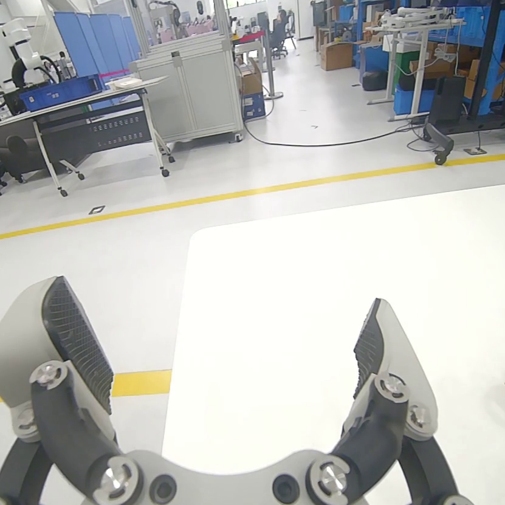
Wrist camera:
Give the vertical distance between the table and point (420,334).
0 millimetres
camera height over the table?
291 millimetres
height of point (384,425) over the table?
206 millimetres
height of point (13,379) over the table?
232 millimetres
